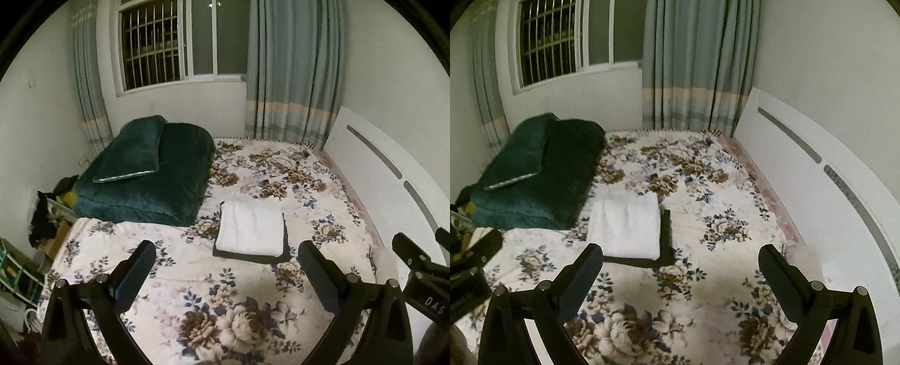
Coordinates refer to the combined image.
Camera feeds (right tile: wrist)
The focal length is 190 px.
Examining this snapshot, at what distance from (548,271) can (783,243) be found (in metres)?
0.961

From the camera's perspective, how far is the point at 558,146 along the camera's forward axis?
846 millimetres

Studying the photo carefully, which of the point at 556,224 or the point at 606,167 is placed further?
the point at 606,167

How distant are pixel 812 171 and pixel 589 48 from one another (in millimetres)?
1786

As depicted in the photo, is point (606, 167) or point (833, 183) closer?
point (833, 183)

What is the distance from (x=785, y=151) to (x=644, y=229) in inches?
33.17

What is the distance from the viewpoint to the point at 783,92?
88.9 centimetres

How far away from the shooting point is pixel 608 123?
1.479 m

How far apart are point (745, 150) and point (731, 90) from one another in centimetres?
50.5

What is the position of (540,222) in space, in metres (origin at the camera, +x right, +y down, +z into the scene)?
(-0.595, 0.165, 0.649)

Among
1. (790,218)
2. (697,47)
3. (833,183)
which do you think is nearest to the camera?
(833,183)

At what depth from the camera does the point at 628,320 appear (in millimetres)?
440

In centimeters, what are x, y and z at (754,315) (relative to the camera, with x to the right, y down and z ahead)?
(26.0, 43.6, 45.3)

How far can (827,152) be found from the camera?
0.605m

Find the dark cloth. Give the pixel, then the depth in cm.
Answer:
(666, 237), 66.3 cm

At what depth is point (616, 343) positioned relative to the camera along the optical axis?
371 millimetres

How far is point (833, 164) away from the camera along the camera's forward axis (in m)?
0.569

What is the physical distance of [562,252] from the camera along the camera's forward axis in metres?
0.600
